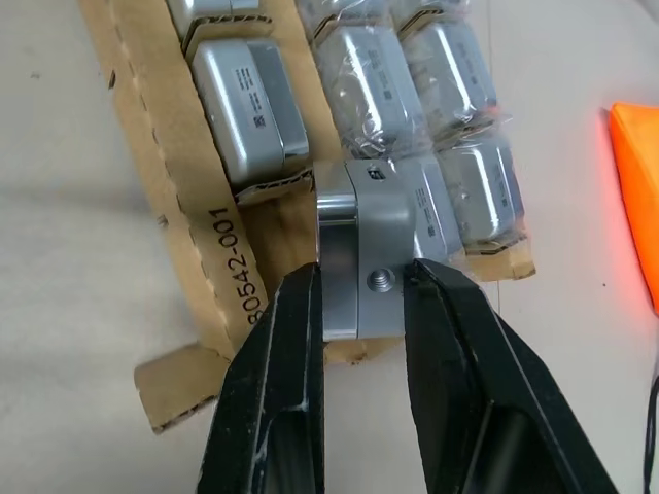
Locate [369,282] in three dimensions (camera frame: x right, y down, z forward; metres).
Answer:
(0.010, 0.009, 0.099)

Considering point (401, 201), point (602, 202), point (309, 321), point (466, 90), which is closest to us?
point (309, 321)

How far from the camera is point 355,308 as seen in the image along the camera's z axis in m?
0.101

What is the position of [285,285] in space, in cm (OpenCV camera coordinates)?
(-0.8, 0.8, 8.3)

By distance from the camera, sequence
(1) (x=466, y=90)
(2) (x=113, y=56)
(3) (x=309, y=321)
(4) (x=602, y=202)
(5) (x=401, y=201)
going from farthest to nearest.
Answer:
(4) (x=602, y=202) → (1) (x=466, y=90) → (2) (x=113, y=56) → (5) (x=401, y=201) → (3) (x=309, y=321)

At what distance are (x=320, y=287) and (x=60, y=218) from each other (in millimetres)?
94

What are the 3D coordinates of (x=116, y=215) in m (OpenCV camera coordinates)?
(-0.070, -0.010, 0.137)

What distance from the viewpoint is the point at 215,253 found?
0.118 metres

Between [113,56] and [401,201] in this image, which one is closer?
[401,201]

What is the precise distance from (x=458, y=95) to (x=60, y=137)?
14.4cm

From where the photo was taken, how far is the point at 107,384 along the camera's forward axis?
0.428ft

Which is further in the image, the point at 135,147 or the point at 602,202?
the point at 602,202

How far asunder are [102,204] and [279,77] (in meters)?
0.071

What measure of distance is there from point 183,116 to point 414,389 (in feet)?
0.314

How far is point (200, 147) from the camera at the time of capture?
120 mm

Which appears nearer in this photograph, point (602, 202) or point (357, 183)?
point (357, 183)

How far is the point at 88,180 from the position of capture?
0.133 m

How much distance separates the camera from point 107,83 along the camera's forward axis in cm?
13.8

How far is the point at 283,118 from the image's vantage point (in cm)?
12.4

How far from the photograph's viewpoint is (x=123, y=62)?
0.117 meters

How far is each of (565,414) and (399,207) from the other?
52 mm

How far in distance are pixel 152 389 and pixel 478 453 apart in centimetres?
8.9

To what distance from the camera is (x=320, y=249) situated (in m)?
0.096
